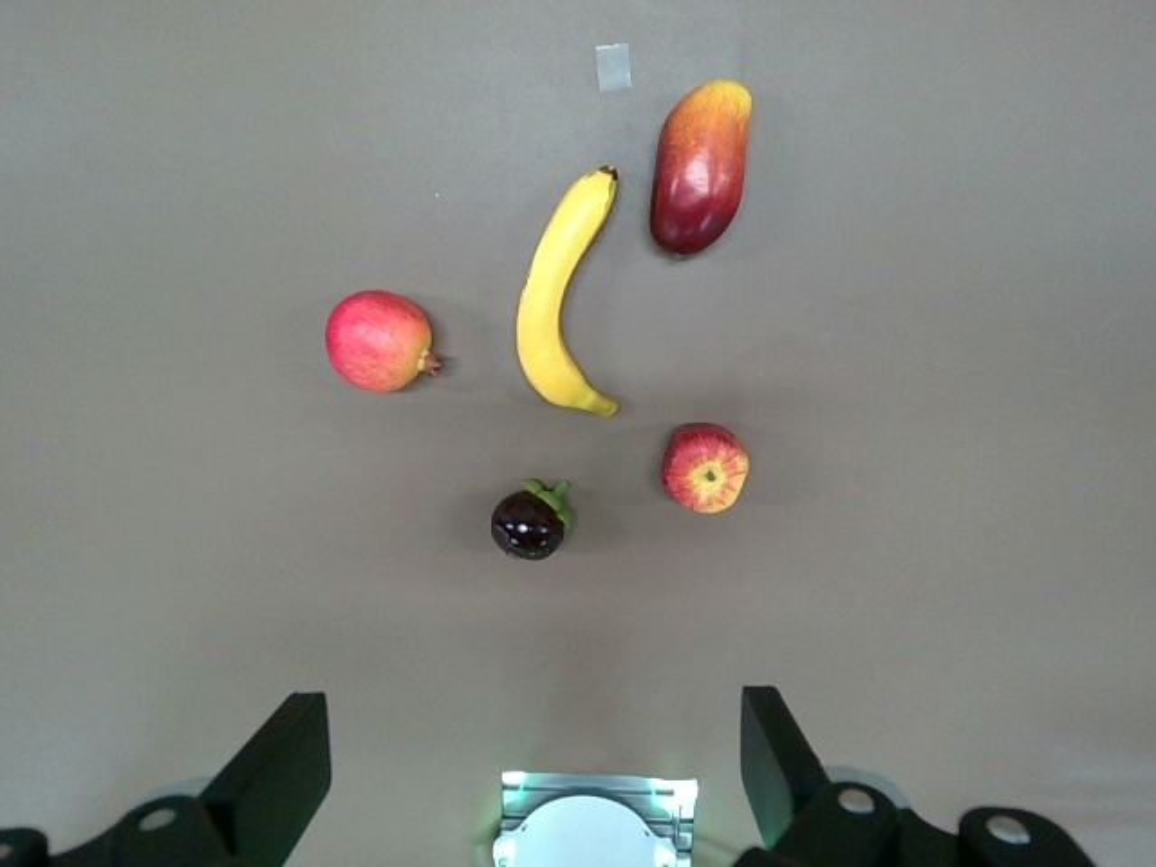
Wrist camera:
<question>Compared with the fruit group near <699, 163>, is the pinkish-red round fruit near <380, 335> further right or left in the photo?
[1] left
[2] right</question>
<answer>[1] left</answer>
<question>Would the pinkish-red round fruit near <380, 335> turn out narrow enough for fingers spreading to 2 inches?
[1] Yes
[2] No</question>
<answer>[2] No</answer>
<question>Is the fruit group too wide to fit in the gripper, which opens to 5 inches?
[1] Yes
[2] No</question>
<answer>[2] No</answer>
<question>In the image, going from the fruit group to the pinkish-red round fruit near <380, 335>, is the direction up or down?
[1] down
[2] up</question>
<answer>[1] down</answer>
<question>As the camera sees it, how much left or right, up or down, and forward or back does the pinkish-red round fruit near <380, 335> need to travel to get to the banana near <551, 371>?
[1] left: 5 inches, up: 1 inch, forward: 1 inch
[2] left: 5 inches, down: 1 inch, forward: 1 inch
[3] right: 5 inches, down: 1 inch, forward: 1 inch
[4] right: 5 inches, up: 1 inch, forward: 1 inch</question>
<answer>[3] right: 5 inches, down: 1 inch, forward: 1 inch</answer>
